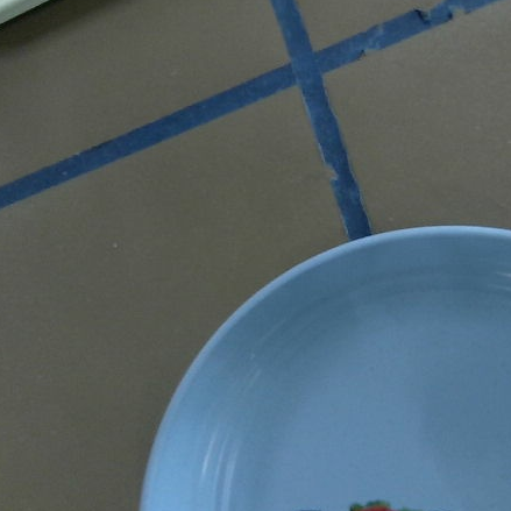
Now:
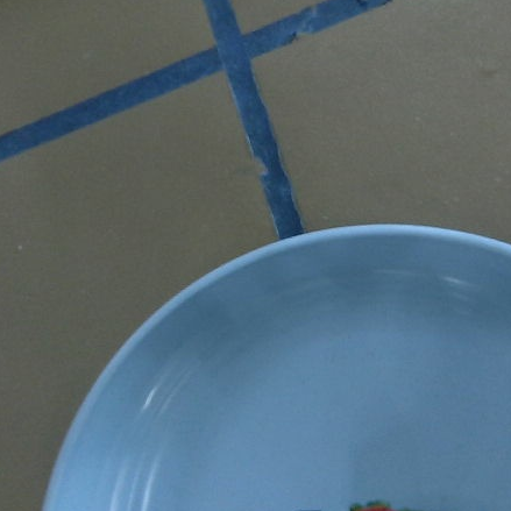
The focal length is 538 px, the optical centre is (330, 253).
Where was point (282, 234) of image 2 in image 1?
[351, 234]
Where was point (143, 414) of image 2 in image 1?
[230, 394]
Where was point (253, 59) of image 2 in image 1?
[324, 75]
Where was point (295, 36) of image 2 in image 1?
[363, 53]
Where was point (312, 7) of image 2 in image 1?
[379, 26]
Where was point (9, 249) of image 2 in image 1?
[106, 247]
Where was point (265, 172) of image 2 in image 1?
[336, 178]
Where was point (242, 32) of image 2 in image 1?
[314, 49]
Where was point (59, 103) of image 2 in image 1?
[149, 115]
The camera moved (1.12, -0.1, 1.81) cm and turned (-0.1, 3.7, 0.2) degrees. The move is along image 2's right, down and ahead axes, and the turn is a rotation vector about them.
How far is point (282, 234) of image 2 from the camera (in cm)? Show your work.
Match in image 1: (351, 234)
Lens distortion: small
Without the rotation = (351, 234) rotated by (0.1, -3.7, -0.2) degrees = (316, 233)
Shift in x = 316 - 282 = 34 px
Pixels from centre = 316 - 330 = -14 px
Depth = (focal length * move right - pixels from centre * move ahead) / shift = (538 * 1.12 - (-14) * 1.81) / 34 = (602.56 - (-25.34)) / 34 = 627.9 / 34 = 18.5 cm
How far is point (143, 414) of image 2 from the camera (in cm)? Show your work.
Match in image 1: (230, 394)
Lens distortion: small
Without the rotation = (230, 394) rotated by (0.1, -3.7, -0.2) degrees = (194, 395)
Shift in x = 194 - 143 = 51 px
Pixels from centre = 194 - 330 = -136 px
Depth = (focal length * move right - pixels from centre * move ahead) / shift = (538 * 1.12 - (-136) * 1.81) / 51 = (602.56 - (-246.16)) / 51 = 848.72 / 51 = 16.6 cm
